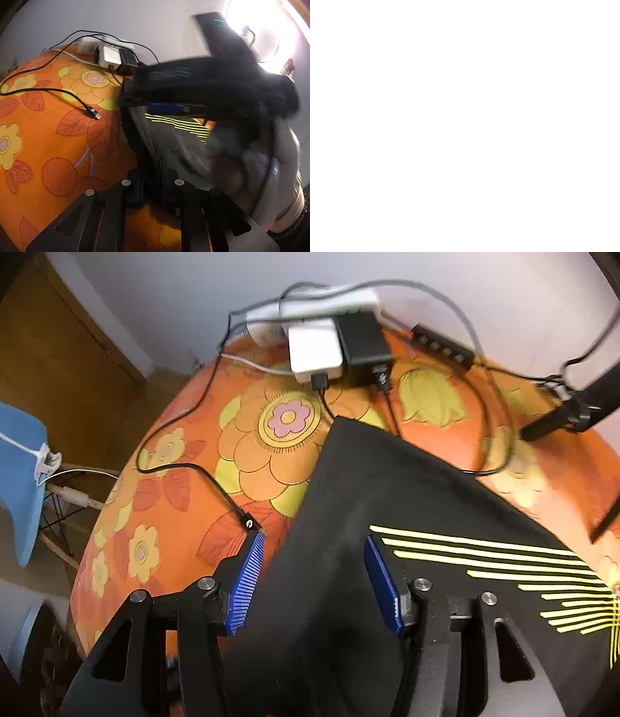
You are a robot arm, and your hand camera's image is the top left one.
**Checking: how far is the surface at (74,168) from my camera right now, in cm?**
~10.4cm.

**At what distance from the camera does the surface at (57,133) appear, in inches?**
~4.4in.

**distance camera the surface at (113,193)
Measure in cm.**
~6.6cm.

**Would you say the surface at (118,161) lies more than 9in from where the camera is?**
No.

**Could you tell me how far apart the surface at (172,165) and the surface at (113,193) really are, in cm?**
~12.0cm.

